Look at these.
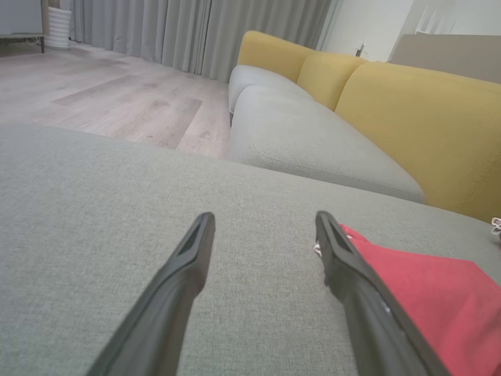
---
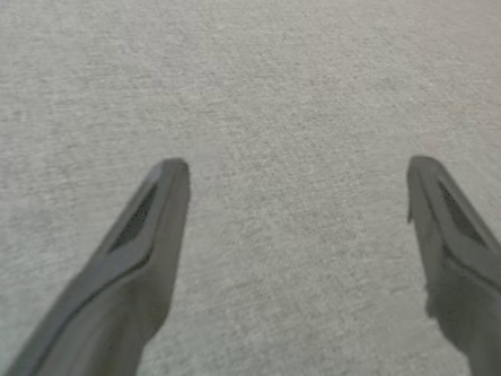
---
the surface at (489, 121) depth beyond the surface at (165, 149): 0.06 m
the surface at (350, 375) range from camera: 0.13 m
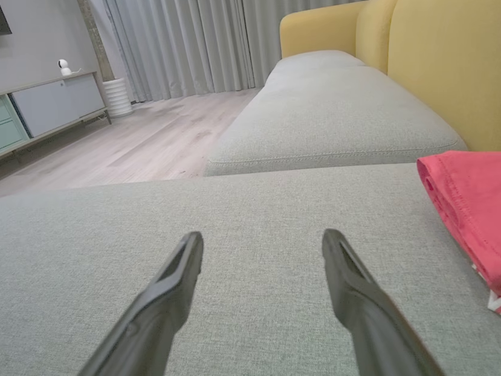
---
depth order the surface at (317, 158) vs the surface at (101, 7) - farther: the surface at (101, 7)
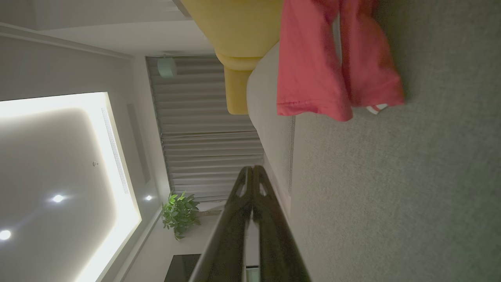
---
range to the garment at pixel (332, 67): 0.14 m
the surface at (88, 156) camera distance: 2.51 m
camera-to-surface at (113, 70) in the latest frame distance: 2.84 m
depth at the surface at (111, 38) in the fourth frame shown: 1.98 m
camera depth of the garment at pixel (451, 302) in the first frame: 0.20 m
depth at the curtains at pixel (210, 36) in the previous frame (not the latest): 3.57 m
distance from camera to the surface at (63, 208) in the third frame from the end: 0.15 m
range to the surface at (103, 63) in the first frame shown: 2.60 m
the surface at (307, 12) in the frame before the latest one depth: 2.64 m
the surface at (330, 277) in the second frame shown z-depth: 0.15 m
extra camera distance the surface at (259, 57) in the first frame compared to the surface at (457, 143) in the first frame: 1.95 m
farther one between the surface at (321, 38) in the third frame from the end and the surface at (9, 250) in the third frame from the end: the surface at (321, 38) in the third frame from the end
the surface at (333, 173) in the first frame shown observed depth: 0.64 m
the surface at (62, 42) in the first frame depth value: 2.62 m
